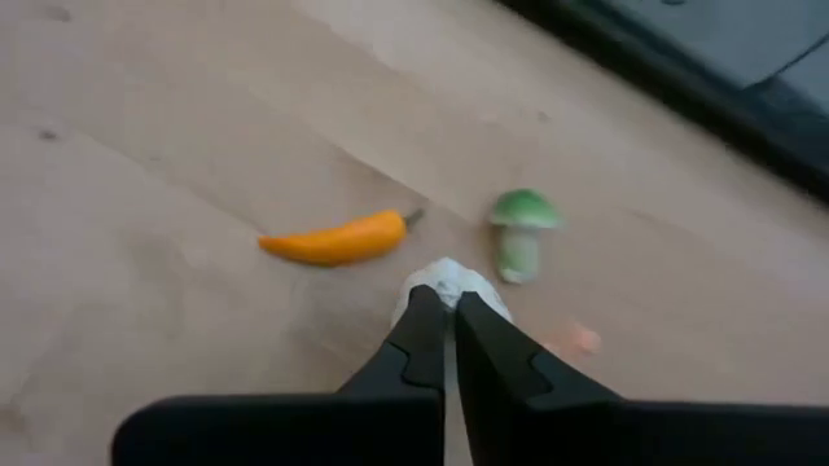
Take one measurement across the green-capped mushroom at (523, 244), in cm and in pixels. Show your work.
Actual size ~ 3.9 cm
Edge pixels: (523, 189), (523, 281)
Apparent size = 281 - 189 = 92 px
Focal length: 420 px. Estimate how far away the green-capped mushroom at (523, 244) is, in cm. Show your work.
Distance from the camera = focal length * actual size / apparent size = 420 * 3.9 / 92 = 17.8 cm
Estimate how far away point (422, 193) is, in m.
0.178
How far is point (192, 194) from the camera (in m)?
0.158
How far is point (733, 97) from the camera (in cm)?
20.8
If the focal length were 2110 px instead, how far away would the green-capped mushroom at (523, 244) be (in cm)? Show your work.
Distance from the camera = focal length * actual size / apparent size = 2110 * 3.9 / 92 = 89.4 cm
